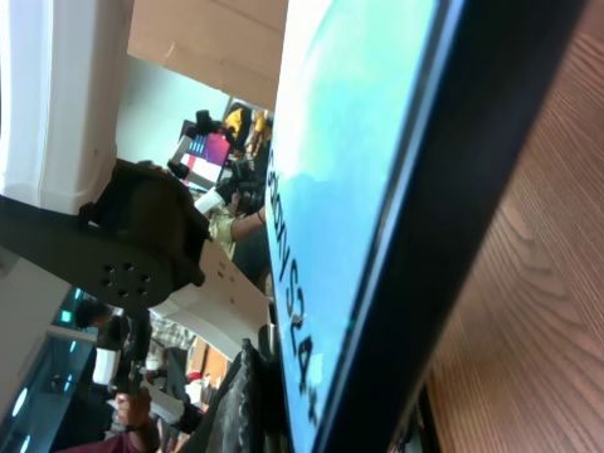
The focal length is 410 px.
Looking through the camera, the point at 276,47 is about 67.4 centimeters away.
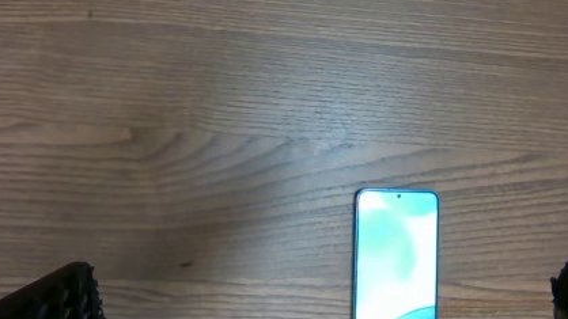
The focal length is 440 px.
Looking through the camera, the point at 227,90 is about 37.7 centimeters away.
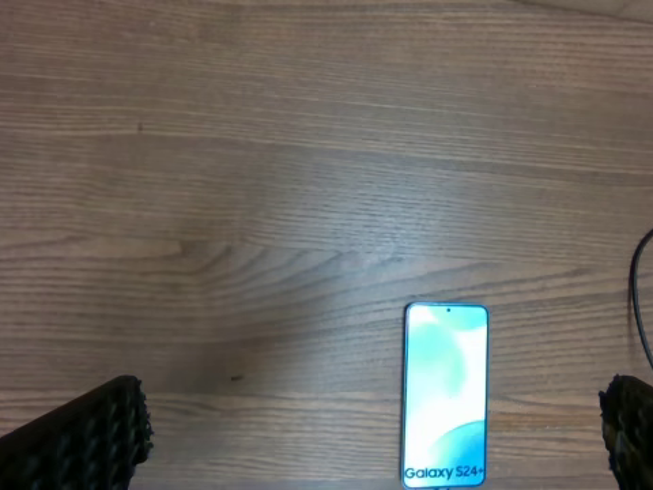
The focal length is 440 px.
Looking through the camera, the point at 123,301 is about 36.6 centimeters away.
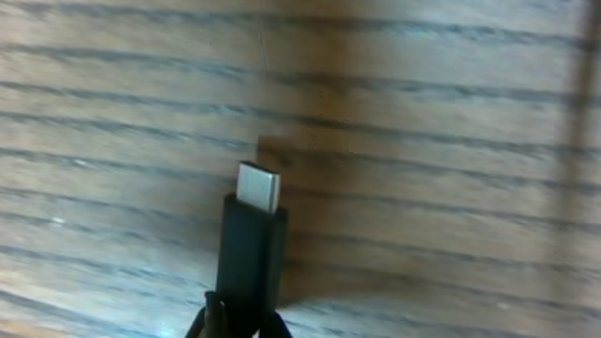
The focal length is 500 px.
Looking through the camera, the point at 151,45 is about 9.2 centimeters away.
